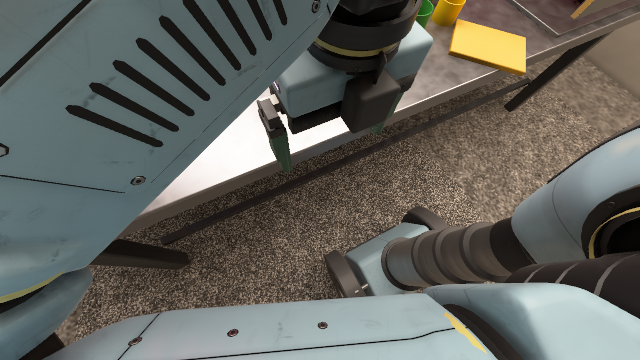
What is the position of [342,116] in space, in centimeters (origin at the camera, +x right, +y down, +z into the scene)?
(1.7, -4.9, 17.3)

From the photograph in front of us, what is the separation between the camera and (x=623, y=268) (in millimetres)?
98

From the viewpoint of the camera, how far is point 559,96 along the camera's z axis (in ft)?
5.930

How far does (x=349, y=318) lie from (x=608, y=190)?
21.7cm

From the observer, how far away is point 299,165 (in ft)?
4.756

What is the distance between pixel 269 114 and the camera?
16.9 cm

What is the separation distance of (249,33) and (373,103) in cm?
9.7

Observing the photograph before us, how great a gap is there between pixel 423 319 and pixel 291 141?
52.6cm

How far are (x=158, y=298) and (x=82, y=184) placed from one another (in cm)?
141.5

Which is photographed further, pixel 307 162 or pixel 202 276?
pixel 307 162

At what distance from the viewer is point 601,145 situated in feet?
0.700

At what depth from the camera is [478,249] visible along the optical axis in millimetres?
448

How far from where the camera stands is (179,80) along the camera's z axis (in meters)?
0.062

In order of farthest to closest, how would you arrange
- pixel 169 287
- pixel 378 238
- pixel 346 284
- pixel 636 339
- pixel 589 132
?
pixel 589 132
pixel 169 287
pixel 378 238
pixel 346 284
pixel 636 339

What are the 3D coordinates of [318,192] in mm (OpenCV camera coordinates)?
(-9, 76, 1384)

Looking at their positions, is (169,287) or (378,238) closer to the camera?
(378,238)

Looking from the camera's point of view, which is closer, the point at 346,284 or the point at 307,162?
the point at 346,284

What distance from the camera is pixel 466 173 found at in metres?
1.488

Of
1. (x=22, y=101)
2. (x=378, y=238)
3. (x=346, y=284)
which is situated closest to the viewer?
(x=22, y=101)

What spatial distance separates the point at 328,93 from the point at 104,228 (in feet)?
0.430

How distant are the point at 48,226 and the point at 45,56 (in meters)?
0.052

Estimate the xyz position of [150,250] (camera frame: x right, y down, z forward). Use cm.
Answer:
(-68.1, 28.3, 90.9)

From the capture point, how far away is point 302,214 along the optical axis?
4.346 ft
